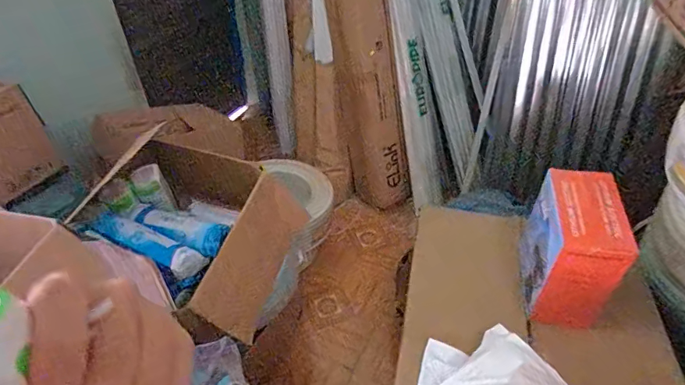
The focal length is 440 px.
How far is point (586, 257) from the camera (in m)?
0.943
